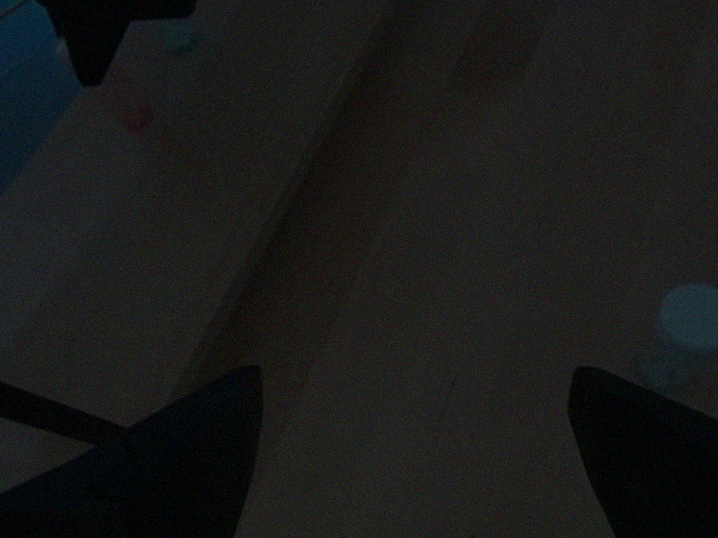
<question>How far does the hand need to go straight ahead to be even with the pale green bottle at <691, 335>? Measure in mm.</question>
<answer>92</answer>
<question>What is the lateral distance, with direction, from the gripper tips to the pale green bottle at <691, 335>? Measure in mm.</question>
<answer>110 right</answer>
